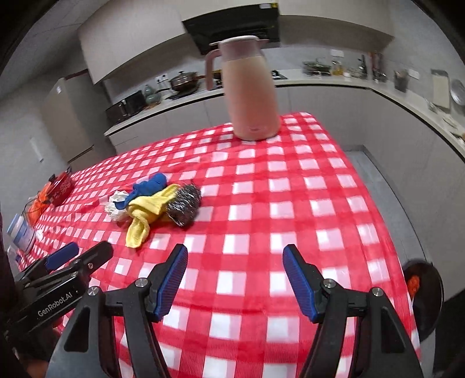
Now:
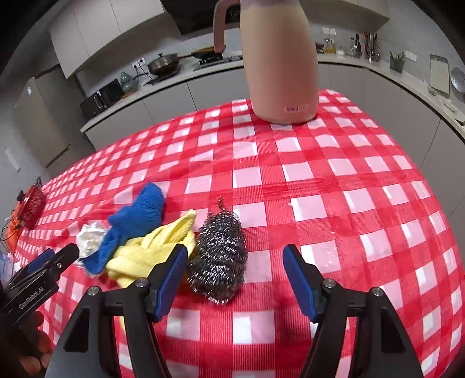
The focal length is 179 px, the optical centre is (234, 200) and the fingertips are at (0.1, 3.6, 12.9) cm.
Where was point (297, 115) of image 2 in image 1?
[259, 134]
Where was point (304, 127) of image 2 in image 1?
[263, 142]
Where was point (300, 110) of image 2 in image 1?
[261, 131]
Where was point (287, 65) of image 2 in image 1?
[248, 100]
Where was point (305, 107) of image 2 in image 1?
[264, 128]
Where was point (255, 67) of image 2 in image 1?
[229, 101]
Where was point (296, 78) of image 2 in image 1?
[255, 108]
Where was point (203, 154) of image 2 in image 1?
[194, 158]
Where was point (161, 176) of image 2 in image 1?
[167, 170]
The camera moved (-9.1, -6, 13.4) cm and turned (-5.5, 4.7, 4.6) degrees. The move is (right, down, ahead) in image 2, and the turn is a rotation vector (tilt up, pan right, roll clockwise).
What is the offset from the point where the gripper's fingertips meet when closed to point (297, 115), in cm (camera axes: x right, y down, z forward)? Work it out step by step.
Match in image 1: (259, 134)
Lens distortion: too large to triangulate
Depth ~ 25.6 cm
Right of the camera ~ 10.3 cm
Down from the camera ~ -13.8 cm
Offset = (right, down, depth) - fingertips = (10.3, -13.8, 25.6) - (0.1, 3.6, 12.9) = (10.2, -17.4, 12.7) cm
Would closing now pinch that exact spot? no
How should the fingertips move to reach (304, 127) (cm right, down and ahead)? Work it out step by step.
Match in image 1: (263, 142)
Lens distortion: too large to triangulate
Depth ~ 26.3 cm
Right of the camera ~ 11.6 cm
Down from the camera ~ -12.1 cm
Offset = (right, down, depth) - fingertips = (11.6, -12.1, 26.3) - (0.1, 3.6, 12.9) = (11.5, -15.7, 13.4) cm
Would closing now pinch that exact spot? no
